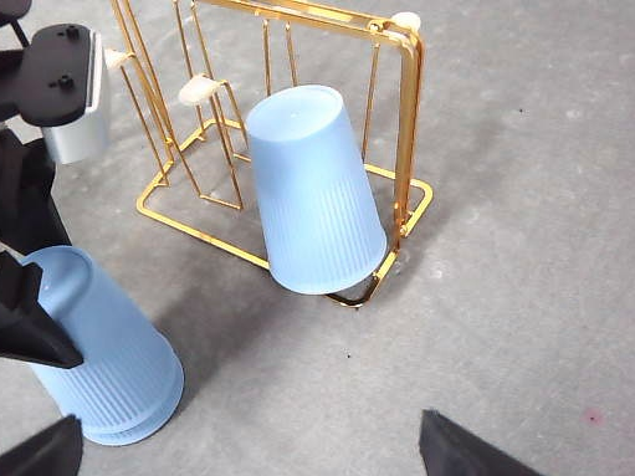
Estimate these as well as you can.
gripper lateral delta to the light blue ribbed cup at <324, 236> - 4 cm right
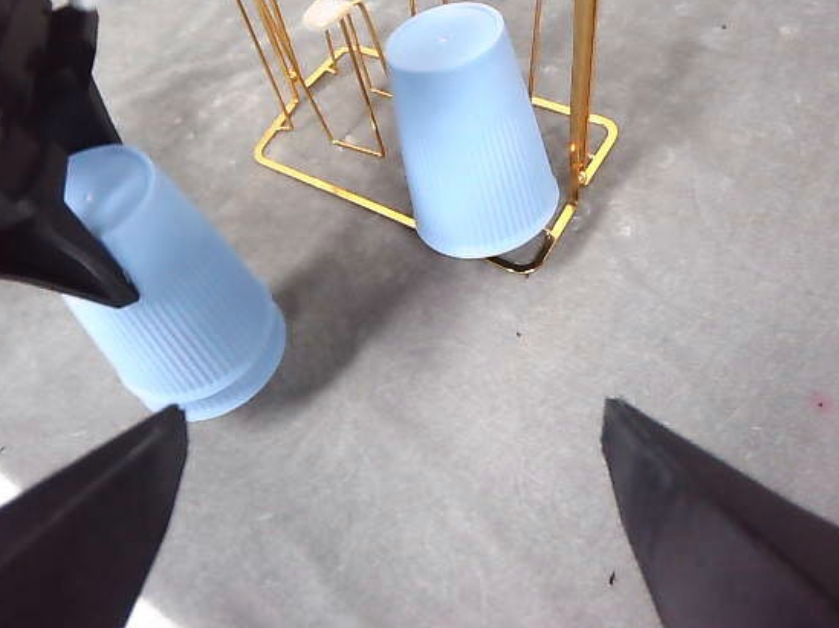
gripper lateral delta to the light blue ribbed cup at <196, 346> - 9 cm left
